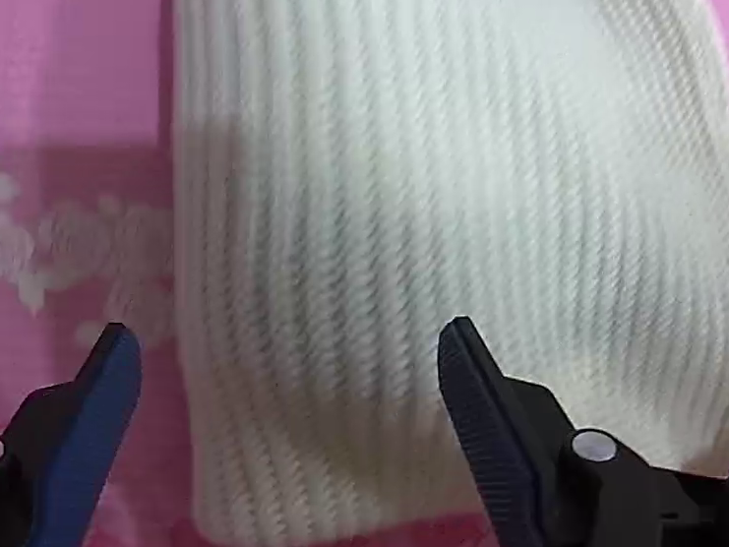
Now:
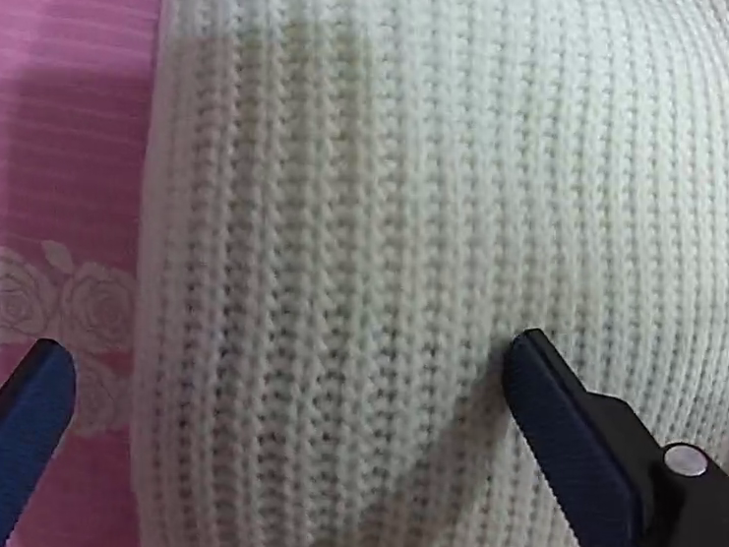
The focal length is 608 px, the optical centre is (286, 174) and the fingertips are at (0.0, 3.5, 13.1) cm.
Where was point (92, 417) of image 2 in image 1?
[150, 330]
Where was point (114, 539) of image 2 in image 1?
[179, 446]
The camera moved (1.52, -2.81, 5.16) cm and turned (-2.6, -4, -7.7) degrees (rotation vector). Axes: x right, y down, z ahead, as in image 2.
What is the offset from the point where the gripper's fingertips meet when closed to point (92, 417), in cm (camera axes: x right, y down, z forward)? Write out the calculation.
Same point in image 1: (150, 330)
Lens distortion: too large to triangulate
Depth by eye ~ 15.1 cm
Right of the camera ~ -5.3 cm
Down from the camera ~ 6.7 cm
Offset = (right, down, depth) - fingertips = (-5.3, 6.7, 15.1) - (0.0, 3.5, 13.1) = (-5.3, 3.2, 2.0) cm
Between the fingers? no
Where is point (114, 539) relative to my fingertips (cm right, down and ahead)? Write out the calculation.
Same point in image 1: (179, 446)
Lens distortion: too large to triangulate
Depth by eye ~ 14.2 cm
Right of the camera ~ -4.8 cm
Down from the camera ~ 10.2 cm
Offset = (right, down, depth) - fingertips = (-4.8, 10.2, 14.2) - (0.0, 3.5, 13.1) = (-4.8, 6.7, 1.1) cm
Between the fingers? no
